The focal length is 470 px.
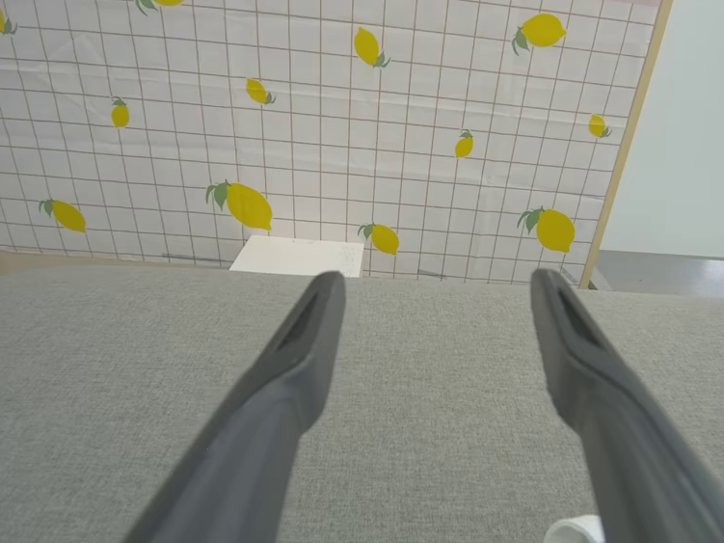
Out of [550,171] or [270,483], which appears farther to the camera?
[550,171]

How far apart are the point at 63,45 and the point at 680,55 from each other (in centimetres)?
112.2

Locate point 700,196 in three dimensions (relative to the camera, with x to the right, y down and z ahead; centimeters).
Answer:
(79.3, -17.6, 100.4)

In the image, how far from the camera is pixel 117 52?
784mm

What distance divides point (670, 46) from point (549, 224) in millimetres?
432

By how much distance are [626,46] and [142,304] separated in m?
0.80

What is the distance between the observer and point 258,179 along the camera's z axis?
0.88 m

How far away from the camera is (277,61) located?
771 millimetres

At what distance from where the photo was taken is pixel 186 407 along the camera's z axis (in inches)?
10.83

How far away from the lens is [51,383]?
295mm

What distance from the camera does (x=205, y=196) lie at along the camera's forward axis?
0.91 m

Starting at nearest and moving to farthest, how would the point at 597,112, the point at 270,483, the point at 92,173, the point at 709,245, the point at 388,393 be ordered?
the point at 270,483 < the point at 388,393 < the point at 597,112 < the point at 92,173 < the point at 709,245

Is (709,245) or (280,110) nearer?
(280,110)

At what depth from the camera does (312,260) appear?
87.4 cm

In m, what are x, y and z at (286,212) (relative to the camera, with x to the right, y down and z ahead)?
(-0.141, -0.113, 0.913)

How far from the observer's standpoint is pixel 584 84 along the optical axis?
75.0cm

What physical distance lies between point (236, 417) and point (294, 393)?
0.036 ft

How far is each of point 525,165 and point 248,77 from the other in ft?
1.66

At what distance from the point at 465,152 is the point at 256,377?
0.81 m

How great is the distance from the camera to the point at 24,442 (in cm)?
25.6

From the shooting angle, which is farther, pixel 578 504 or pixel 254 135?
pixel 254 135

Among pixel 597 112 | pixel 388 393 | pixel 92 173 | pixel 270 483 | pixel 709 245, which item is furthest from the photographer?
pixel 709 245

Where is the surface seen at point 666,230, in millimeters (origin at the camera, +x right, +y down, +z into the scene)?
(738, -100, 1055)
